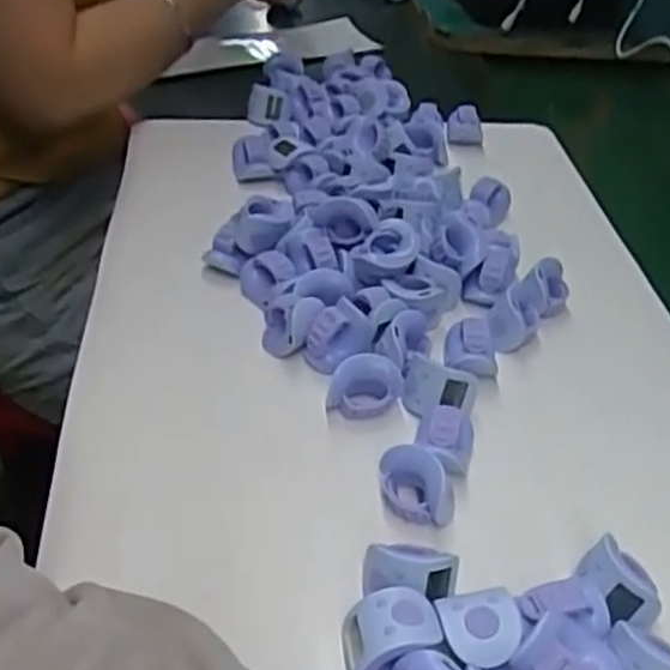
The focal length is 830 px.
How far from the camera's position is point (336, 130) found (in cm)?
65.3

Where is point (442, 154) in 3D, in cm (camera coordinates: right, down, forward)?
(8.7, -14.4, 66.9)

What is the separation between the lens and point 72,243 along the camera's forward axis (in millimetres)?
783

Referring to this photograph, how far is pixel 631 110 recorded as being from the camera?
0.993 metres

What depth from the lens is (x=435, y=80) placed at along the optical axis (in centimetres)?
91.2

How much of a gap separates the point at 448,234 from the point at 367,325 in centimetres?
9.2

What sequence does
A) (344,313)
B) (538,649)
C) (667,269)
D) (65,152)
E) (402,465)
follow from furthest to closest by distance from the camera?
(667,269)
(65,152)
(344,313)
(402,465)
(538,649)

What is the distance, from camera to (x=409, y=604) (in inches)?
12.70

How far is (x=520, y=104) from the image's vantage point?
3.113ft

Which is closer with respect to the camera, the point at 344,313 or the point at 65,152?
the point at 344,313

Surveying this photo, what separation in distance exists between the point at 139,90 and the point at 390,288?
0.408 m

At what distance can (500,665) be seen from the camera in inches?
12.29

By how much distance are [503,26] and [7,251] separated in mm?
541

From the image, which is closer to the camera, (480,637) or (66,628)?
(66,628)

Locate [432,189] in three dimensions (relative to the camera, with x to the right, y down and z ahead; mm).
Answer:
(69, -102, 589)

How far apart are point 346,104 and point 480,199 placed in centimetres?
13.7

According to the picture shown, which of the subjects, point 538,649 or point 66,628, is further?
point 538,649

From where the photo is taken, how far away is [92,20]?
2.328ft

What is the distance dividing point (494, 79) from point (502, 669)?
0.744m

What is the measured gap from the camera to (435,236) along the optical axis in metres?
0.523

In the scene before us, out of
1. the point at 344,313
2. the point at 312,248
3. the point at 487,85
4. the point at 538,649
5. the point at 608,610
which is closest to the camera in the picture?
the point at 538,649

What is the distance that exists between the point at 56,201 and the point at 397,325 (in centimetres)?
45.8

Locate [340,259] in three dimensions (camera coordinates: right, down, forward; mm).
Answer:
(4, -47, 526)
